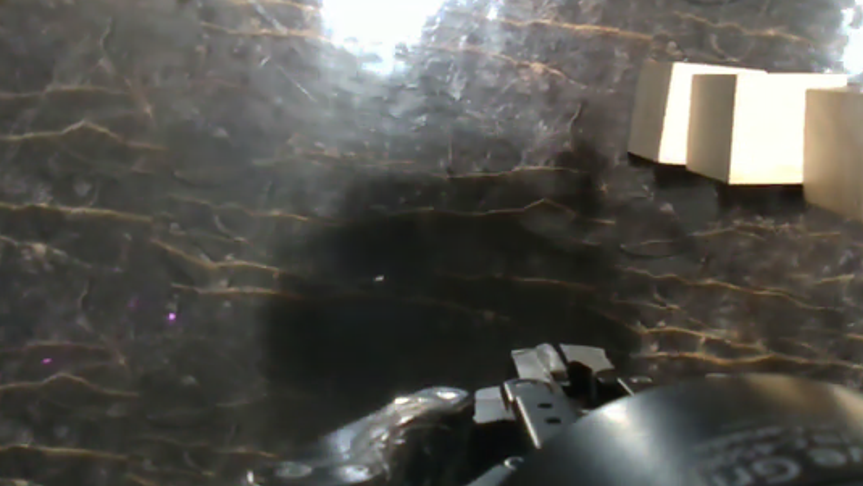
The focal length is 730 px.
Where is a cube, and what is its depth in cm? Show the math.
Location: (746, 141)
Endpoints: (764, 182), (767, 74)
Size in the image = √((767 − 764)² + (182 − 74)²) = 108 px
Physical size ≈ 4.7 cm
Distance = focal length × physical size / size in the image = 730 × 4.7 / 108 = 31.8 cm
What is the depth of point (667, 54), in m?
0.41
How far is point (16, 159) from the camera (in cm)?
40.0
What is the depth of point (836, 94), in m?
0.30
